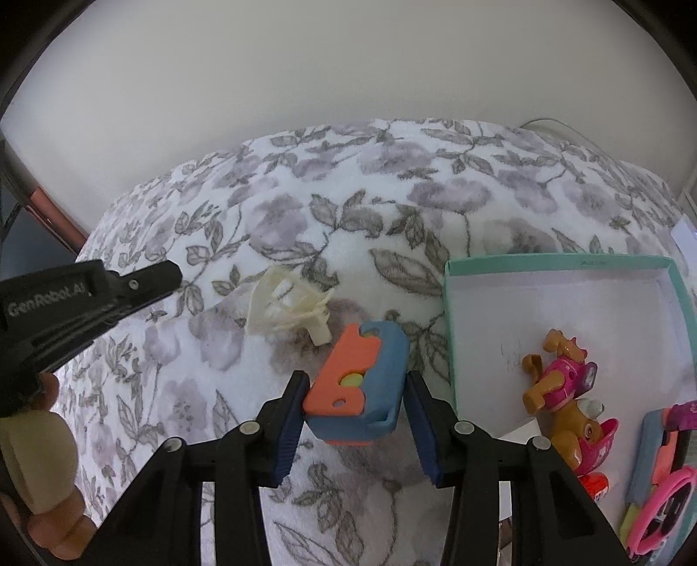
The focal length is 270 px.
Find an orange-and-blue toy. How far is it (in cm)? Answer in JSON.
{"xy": [352, 403], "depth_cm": 9.7}
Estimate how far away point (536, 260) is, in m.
0.134
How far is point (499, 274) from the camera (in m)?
0.149
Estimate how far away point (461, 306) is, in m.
0.157
